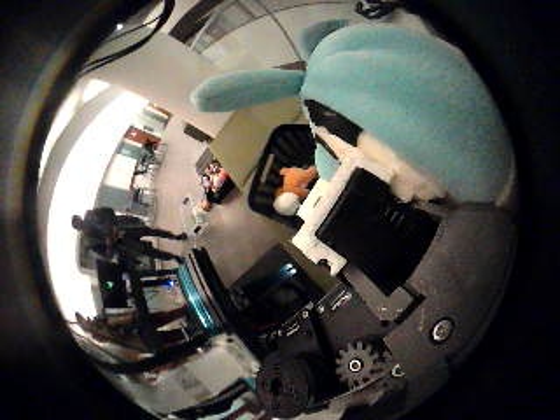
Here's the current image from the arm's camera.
Q1. How much distance separates the camera from the spot at (193,296)?
A. 11 in
B. 7 in
A1. A

Q2. How much distance separates the camera from the spot at (256,296)?
A. 11 in
B. 6 in
A2. A

Q3. How much distance separates the camera from the spot at (216,317)?
A. 9 in
B. 5 in
A3. A

Q4. How much distance separates the camera from the spot at (244,121)?
A. 12 in
B. 29 in
C. 19 in
A4. B

Q5. How much distance separates the camera from the spot at (240,223)?
A. 49 in
B. 8 in
C. 15 in
D. 27 in
A5. A

Q6. How much distance separates the camera from the spot at (182,272)?
A. 6 in
B. 4 in
C. 13 in
D. 9 in
A6. C

Q7. Would you say the spot at (300,160) sits under 40 in away from the camera?
A. No
B. Yes
A7. B

Q8. How far do you reckon the spot at (193,296) is from the spot at (244,121)?
A. 11 in
B. 37 in
C. 69 in
D. 20 in
A8. B

